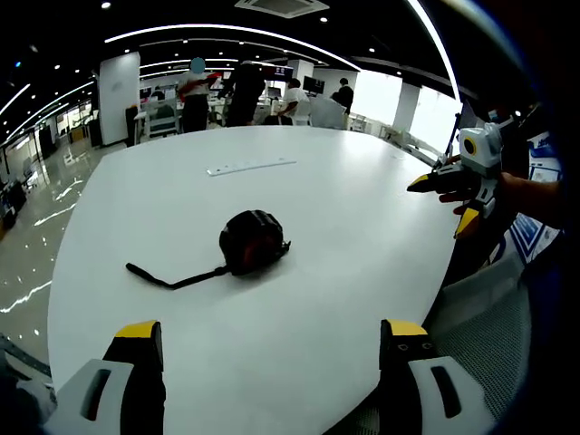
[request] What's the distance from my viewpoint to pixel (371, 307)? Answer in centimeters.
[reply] Depth: 24.9 cm.
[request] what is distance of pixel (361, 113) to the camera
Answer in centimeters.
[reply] About 455.8 cm.
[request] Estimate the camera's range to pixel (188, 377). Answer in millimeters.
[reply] Looks like 149 mm.
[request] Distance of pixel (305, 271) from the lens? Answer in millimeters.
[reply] About 289 mm from the camera.
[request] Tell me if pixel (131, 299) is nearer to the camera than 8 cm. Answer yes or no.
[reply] no
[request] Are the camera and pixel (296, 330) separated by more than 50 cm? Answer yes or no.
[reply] no
